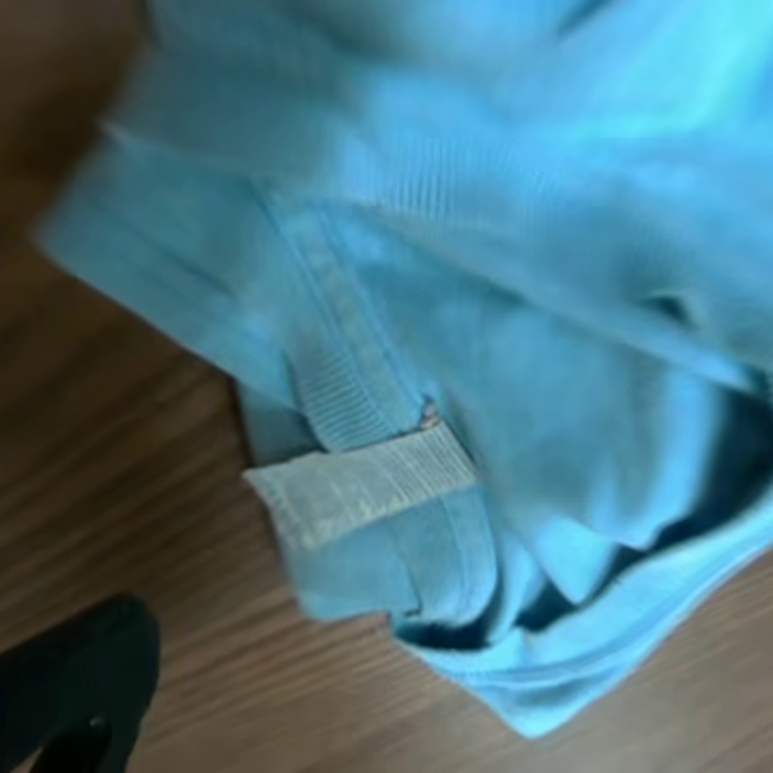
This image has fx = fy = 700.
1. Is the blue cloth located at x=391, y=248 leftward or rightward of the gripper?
left
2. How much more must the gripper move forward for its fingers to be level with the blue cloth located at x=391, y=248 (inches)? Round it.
3 inches
